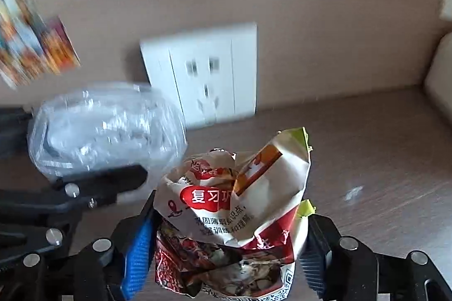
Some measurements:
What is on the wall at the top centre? A white power outlet
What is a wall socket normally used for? Plugging in electrical devices
Compared to 10 cm, is the white socket plate at pixel (201,73) wider? (yes/no) No
Depth estimate for the brown wood-grain desk at pixel (405,210), please. [cm] Reply in plain English. The distance between the lens and the brown wood-grain desk at pixel (405,210) is 15.0 cm.
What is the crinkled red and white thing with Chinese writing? It is a crumpled food wrapper.
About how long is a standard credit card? About 8.6 cm
